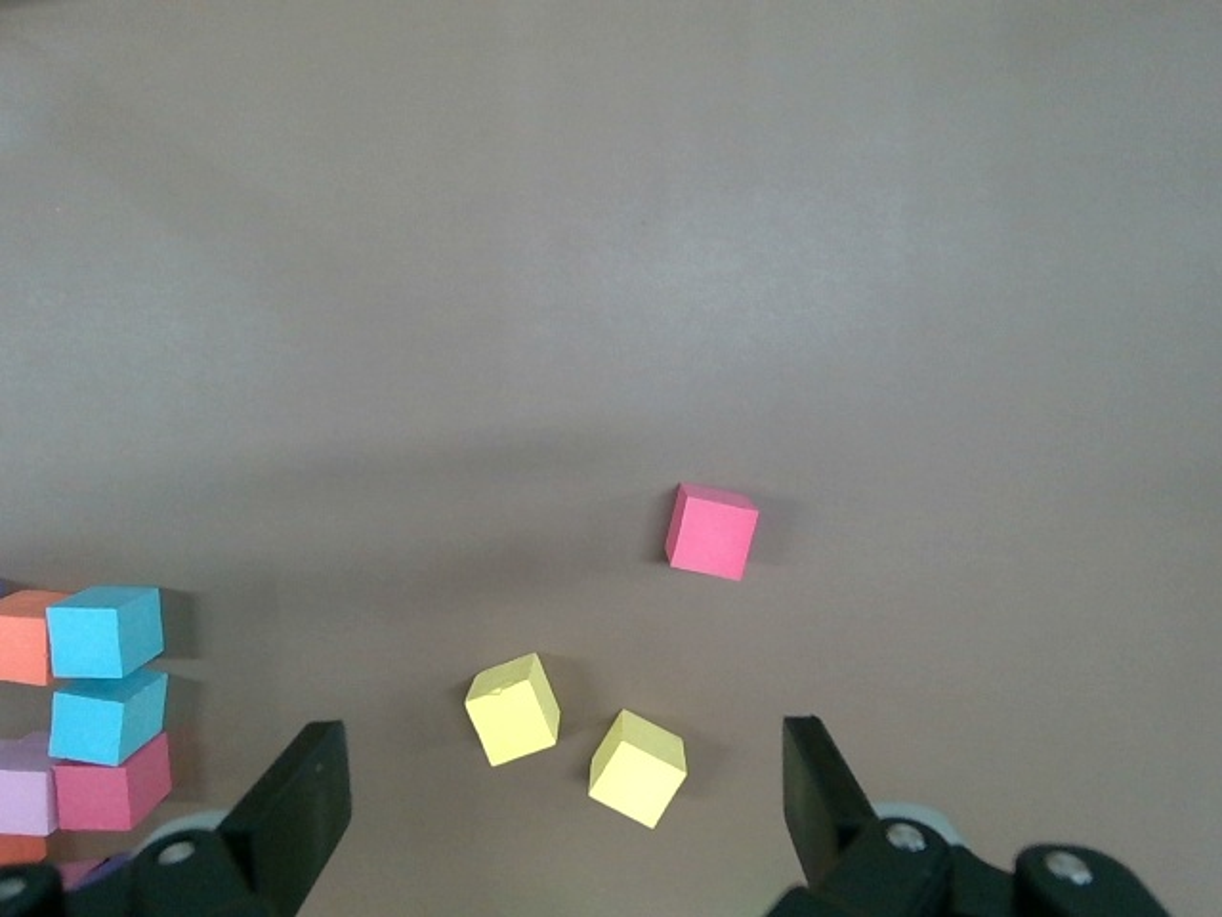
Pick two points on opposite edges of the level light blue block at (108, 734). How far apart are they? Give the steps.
Real span ≈ 6.9 cm
Edges: (108, 681), (108, 765)
Span in pixels = 765 - 681 = 84 px
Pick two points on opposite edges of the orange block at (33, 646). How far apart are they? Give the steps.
Real span ≈ 8.2 cm
Edges: (33, 591), (33, 684)
Span in pixels = 684 - 591 = 93 px
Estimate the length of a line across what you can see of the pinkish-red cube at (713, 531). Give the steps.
Real span ≈ 6.6 cm
Edges: (670, 523), (750, 539)
Span in pixels = √((750 - 670)² + (539 - 523)²) = 82 px
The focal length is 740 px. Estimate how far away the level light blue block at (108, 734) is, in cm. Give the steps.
Distance = focal length × real span / span in pixels = 740 × 6.9 / 84 = 60.8 cm
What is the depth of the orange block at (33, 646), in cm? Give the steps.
Distance = focal length × real span / span in pixels = 740 × 8.2 / 93 = 65.2 cm
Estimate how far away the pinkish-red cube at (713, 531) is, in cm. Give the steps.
Distance = focal length × real span / span in pixels = 740 × 6.6 / 82 = 59.6 cm
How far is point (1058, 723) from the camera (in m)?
0.679
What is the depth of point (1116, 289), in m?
0.618
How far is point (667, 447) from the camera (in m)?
0.640
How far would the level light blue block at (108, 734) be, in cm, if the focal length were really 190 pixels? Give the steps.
Distance = focal length × real span / span in pixels = 190 × 6.9 / 84 = 15.6 cm
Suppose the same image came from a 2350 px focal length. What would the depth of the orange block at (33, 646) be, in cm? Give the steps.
Distance = focal length × real span / span in pixels = 2350 × 8.2 / 93 = 207.2 cm
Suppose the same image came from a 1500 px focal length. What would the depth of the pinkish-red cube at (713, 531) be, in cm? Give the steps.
Distance = focal length × real span / span in pixels = 1500 × 6.6 / 82 = 120.7 cm
